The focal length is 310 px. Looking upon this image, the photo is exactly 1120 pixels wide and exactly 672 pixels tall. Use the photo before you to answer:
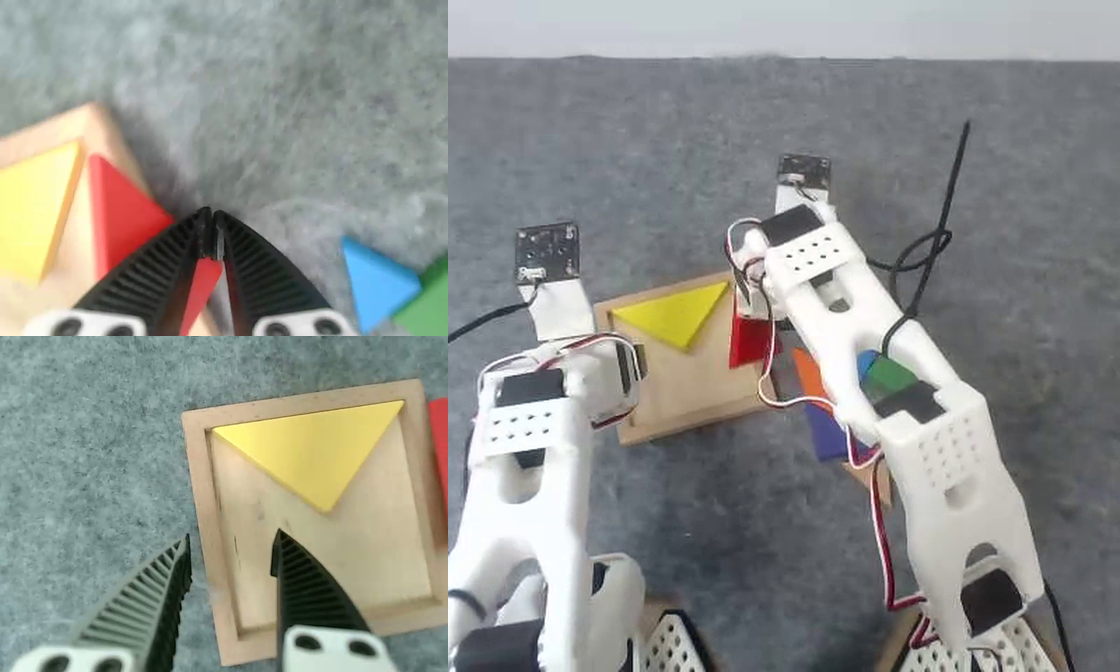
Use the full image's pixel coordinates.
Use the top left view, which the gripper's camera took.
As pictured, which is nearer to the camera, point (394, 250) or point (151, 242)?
point (151, 242)

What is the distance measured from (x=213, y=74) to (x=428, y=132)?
0.245 feet

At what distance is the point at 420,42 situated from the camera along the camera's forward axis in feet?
0.319

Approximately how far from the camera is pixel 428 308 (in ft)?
0.401

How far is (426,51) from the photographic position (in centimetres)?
9.8

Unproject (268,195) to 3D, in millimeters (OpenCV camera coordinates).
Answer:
(14, 10, 120)

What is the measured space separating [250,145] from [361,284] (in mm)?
69

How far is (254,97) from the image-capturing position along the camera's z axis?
0.108m

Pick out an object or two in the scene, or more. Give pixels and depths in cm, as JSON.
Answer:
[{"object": "red triangle", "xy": [120, 212], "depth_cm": 10.6}, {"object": "yellow triangle", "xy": [31, 210], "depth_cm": 12.0}]

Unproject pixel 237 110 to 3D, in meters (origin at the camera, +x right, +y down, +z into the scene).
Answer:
(0.002, -0.020, 0.110)

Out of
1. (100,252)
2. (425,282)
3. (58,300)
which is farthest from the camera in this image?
(58,300)

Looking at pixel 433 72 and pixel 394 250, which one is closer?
pixel 433 72

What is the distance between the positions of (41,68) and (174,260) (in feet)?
0.265

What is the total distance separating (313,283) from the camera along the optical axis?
133 mm

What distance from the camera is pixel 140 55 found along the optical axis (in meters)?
0.106

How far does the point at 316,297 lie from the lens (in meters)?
0.084

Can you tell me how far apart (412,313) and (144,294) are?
0.106 m

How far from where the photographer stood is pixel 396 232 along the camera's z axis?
120mm
